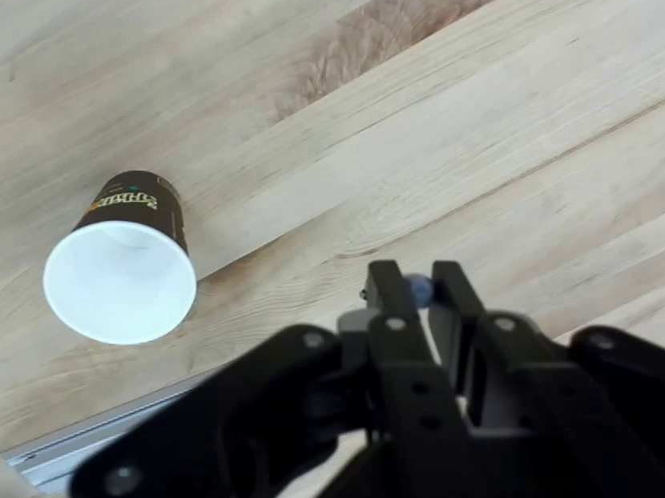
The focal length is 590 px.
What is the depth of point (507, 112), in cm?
45.6
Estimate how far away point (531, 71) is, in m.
0.442
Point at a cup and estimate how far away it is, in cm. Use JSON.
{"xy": [122, 279], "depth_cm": 38.2}
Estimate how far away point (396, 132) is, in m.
0.450
